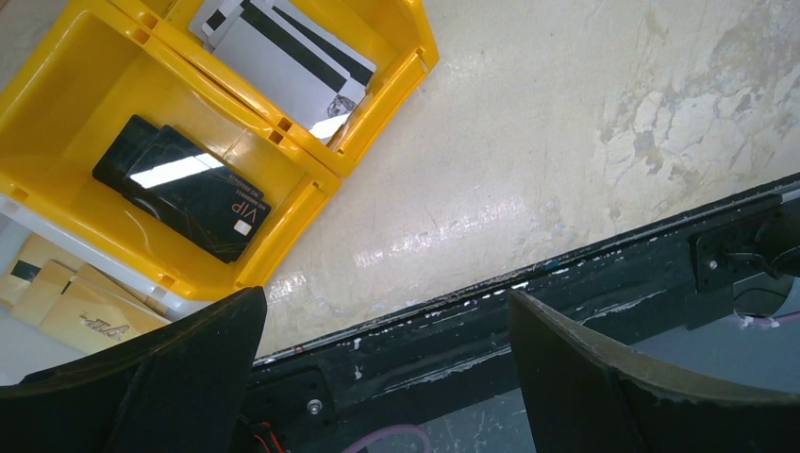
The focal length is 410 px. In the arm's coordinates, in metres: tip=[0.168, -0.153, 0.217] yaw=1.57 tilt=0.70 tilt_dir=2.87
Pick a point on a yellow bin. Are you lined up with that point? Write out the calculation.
Yellow bin: pixel (101, 75)
Spot straight below the gripper: (340, 216)
Error right in the image ≈ -0.157 m
Error up in the image ≈ 0.102 m
Image right, in the arm's axes = (cos(yaw), sin(yaw)) = (cos(1.57), sin(1.57)) = (0.001, 1.000)
Image up, in the arm's axes = (-sin(yaw), cos(yaw)) = (-1.000, 0.001)
Move = error right × image right + error up × image up = -0.157 × (0.001, 1.000) + 0.102 × (-1.000, 0.001) = (-0.102, -0.157) m
Target = tip + move = (0.168, -0.153) + (-0.102, -0.157) = (0.066, -0.310) m
Distance to move = √((-0.102)² + (-0.157)²) = 0.187 m
Lined up (within 0.02 m)? 0.187 ≥ 0.02, so no
